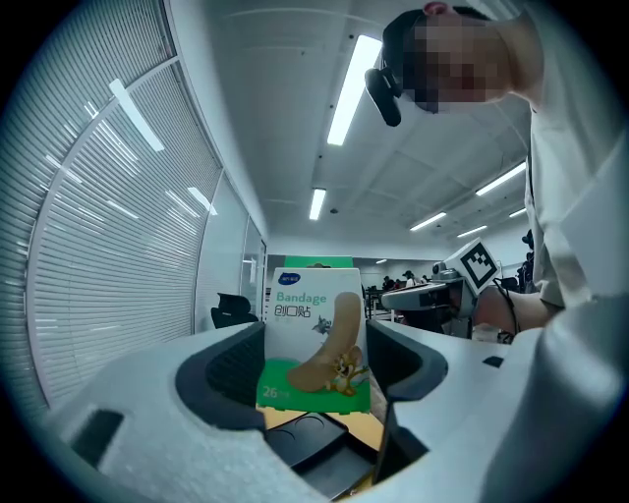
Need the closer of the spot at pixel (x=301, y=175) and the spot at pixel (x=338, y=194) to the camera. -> the spot at pixel (x=301, y=175)
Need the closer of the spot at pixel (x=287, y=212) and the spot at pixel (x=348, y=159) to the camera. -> the spot at pixel (x=348, y=159)
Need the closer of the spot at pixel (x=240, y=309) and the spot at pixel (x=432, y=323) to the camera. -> the spot at pixel (x=432, y=323)
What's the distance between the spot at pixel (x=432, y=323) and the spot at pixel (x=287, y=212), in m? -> 4.79 m
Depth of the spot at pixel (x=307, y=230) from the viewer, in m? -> 4.88 m
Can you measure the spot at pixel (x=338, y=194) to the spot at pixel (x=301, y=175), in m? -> 1.31 m
